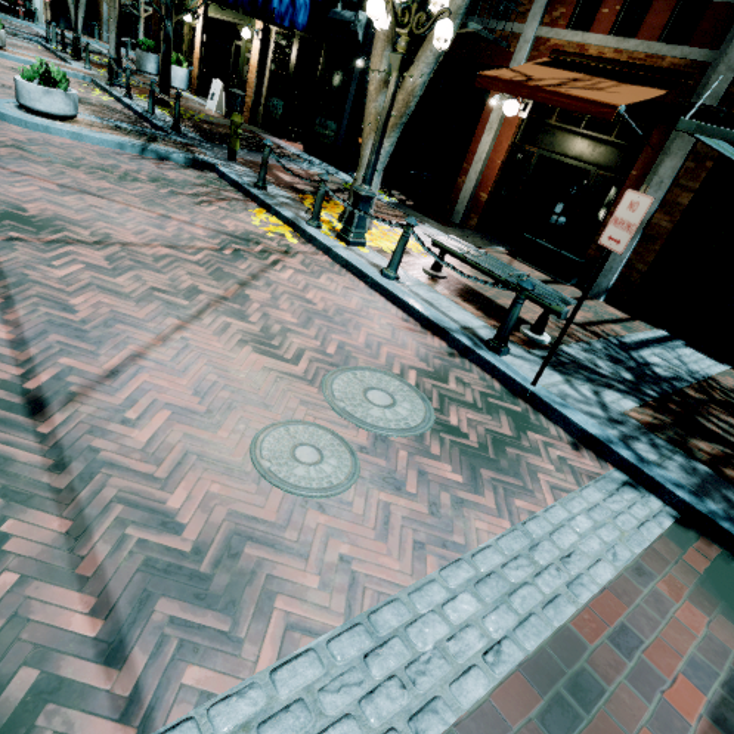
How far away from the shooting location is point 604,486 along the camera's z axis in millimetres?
4089

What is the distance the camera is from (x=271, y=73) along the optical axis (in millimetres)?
16331

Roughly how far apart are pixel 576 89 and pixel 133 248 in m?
7.82

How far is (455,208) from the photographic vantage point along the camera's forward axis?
1239 centimetres

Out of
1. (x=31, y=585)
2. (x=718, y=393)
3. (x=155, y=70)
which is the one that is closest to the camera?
(x=31, y=585)

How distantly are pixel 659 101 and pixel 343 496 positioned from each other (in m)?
9.65

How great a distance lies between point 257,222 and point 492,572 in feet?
21.5

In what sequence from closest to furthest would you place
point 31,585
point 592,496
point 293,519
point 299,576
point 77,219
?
1. point 31,585
2. point 299,576
3. point 293,519
4. point 592,496
5. point 77,219

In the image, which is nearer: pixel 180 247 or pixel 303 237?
pixel 180 247

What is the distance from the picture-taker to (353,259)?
277 inches

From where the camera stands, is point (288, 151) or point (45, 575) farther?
point (288, 151)

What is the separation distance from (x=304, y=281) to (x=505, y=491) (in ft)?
12.3

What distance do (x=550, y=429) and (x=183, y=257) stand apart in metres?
4.54

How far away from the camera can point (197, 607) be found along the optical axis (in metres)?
2.17

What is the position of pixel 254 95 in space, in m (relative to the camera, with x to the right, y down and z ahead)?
(-3.95, -9.47, 16.75)

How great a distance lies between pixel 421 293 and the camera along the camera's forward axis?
21.8 ft

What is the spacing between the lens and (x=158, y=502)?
260cm

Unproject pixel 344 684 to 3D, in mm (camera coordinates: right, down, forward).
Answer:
(-101, 1428, 2071)

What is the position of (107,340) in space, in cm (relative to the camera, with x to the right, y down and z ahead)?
(-211, -21, 377)

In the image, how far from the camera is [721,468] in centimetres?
478

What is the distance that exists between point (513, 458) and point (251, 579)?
2.51 m

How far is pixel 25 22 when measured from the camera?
28.6 m
